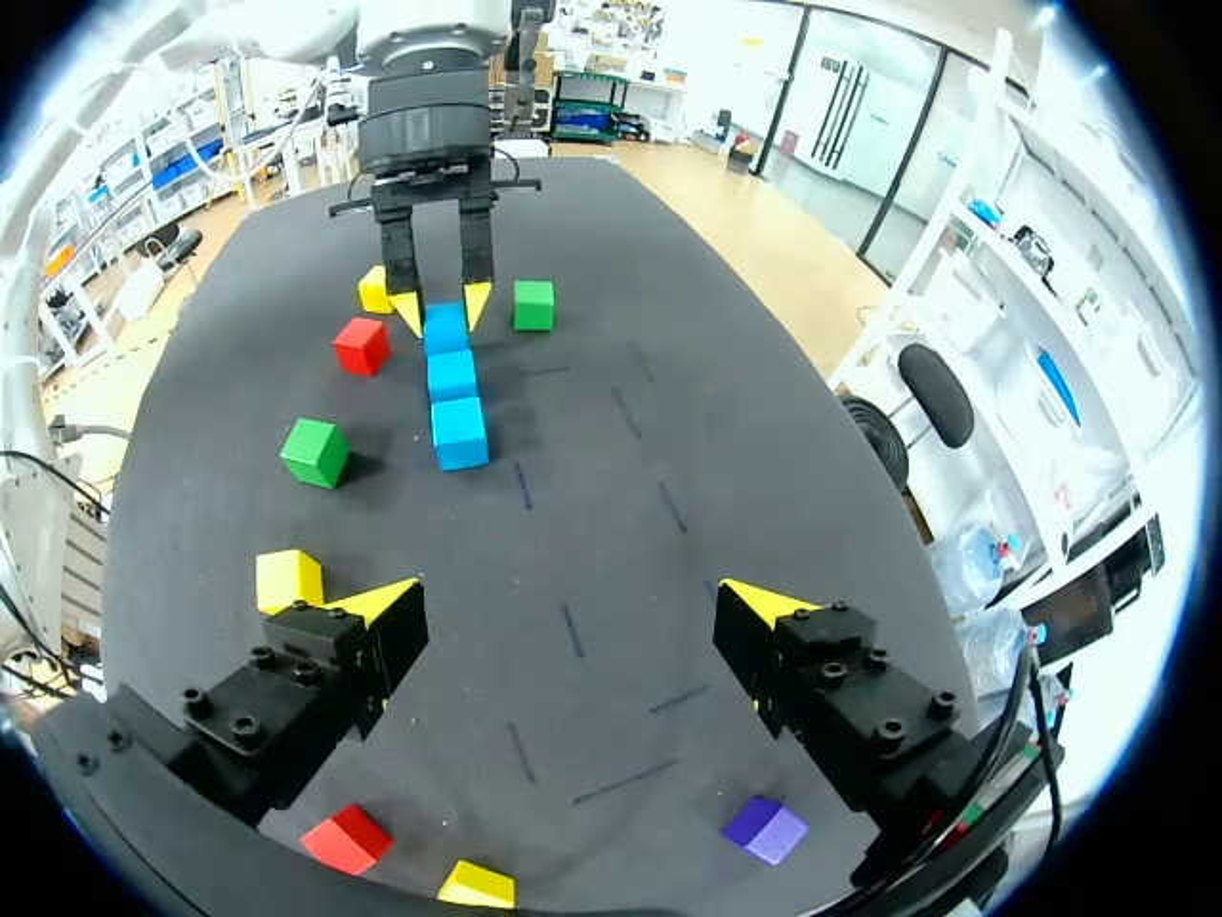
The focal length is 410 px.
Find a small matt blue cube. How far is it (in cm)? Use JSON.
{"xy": [461, 438], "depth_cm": 21.6}
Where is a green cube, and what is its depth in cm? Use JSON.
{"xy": [316, 447], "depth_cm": 19.8}
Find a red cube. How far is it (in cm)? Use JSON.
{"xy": [363, 344], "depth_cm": 24.7}
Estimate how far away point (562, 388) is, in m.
0.285
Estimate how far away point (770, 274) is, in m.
1.938
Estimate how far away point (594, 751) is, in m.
0.159
